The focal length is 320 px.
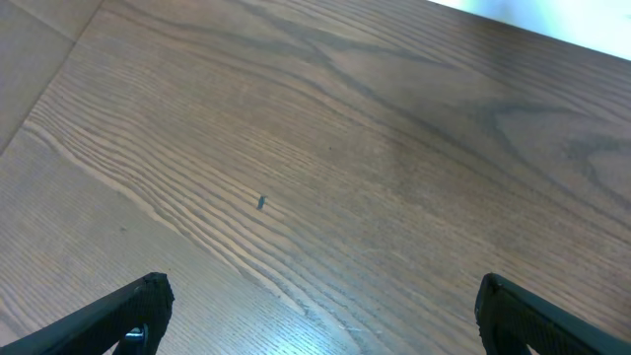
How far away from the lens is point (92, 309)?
2.71 inches

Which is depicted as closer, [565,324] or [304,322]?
[565,324]

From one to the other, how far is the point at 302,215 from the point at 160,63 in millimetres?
277

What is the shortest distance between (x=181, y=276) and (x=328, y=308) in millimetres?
160

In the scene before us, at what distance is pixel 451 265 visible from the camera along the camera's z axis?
29.1cm

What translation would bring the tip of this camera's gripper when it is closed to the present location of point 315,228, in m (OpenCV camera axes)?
(-0.002, 0.017, 0.228)

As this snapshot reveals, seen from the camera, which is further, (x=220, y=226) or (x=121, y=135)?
(x=121, y=135)

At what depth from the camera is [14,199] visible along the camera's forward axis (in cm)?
40.6

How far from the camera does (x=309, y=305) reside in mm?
307

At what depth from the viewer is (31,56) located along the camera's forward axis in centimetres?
45.8

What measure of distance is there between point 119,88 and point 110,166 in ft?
0.347

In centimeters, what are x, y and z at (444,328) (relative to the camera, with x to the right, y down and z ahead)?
(11.1, 13.3, 28.0)

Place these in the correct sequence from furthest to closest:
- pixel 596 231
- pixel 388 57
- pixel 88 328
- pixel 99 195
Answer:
1. pixel 99 195
2. pixel 388 57
3. pixel 596 231
4. pixel 88 328

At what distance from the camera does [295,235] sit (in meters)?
0.325

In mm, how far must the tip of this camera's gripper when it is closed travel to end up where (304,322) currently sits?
234

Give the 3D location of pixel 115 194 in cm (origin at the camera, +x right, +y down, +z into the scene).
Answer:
(-24.0, 2.0, 37.8)

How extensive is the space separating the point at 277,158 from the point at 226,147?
0.064 m

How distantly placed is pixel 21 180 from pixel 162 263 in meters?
0.242

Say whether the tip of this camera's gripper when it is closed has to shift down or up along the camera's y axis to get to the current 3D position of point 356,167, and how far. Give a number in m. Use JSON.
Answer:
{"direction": "up", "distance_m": 0.045}

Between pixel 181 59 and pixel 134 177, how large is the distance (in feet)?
0.519

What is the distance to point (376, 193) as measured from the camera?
31.9 centimetres

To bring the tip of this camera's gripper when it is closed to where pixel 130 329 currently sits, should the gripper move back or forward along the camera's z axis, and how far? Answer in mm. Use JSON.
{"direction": "back", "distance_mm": 18}

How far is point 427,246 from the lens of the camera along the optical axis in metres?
0.298

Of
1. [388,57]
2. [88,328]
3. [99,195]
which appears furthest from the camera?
[99,195]

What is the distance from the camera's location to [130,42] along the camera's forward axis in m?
0.428

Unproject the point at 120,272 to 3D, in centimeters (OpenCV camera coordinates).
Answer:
(-22.0, 10.5, 35.4)

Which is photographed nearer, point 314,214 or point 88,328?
point 88,328
